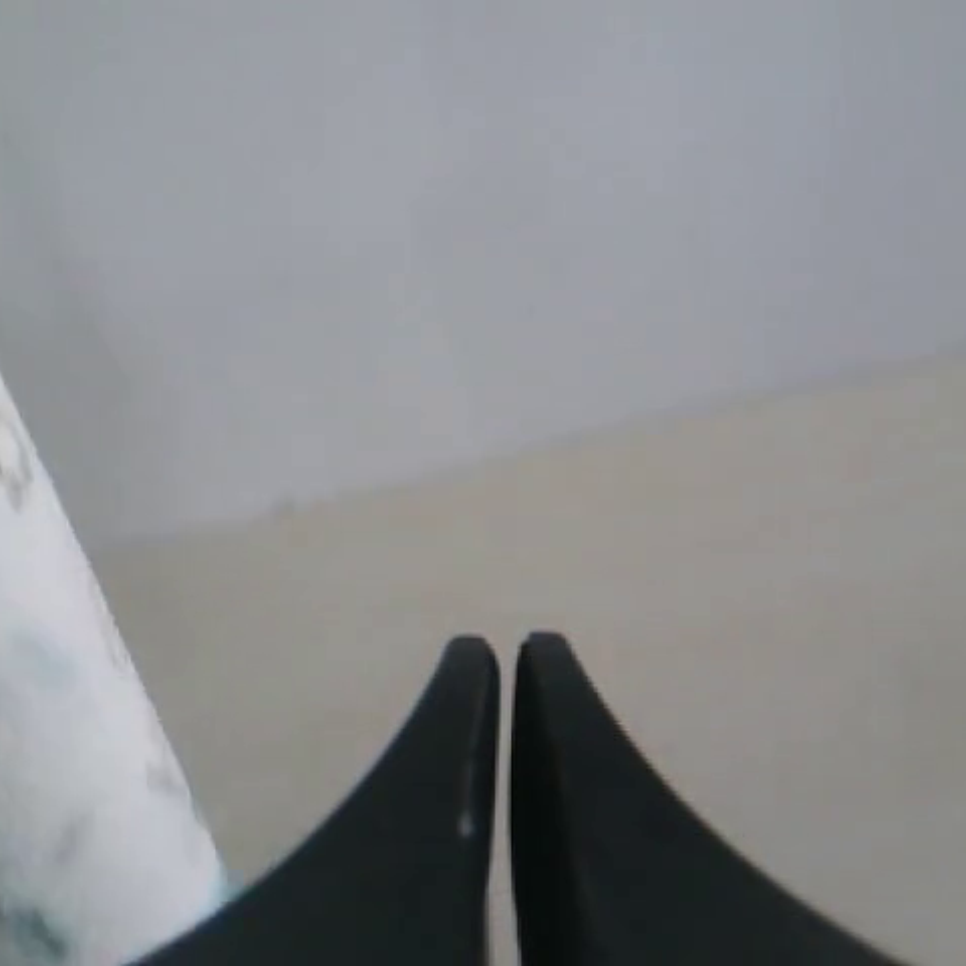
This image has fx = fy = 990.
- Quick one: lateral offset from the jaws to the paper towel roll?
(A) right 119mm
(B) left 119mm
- B
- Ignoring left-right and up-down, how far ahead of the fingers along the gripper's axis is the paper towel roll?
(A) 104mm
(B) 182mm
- A
